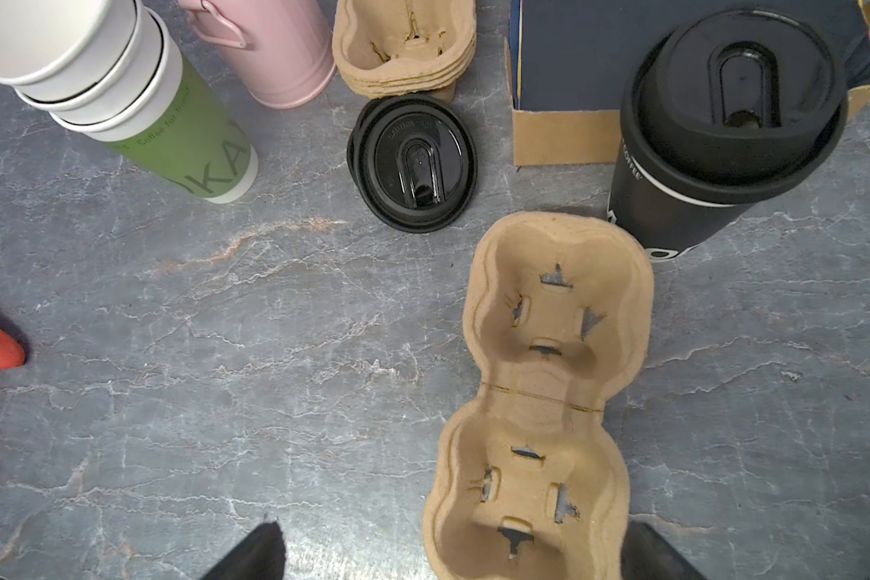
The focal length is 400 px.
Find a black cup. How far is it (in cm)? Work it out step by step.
Location: (734, 102)
Opposite edges: (665, 39), (762, 200)
Span in the image = √((762 − 665)² + (200 − 39)²) = 188 px
Real span ≈ 7.8 cm
Depth = focal length × real span / span in the image = 400 × 7.8 / 188 = 16.6 cm
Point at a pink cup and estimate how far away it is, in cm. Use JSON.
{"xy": [262, 20], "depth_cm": 28.7}
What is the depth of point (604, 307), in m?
0.256
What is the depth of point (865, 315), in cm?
24.8
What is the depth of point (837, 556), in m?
0.223
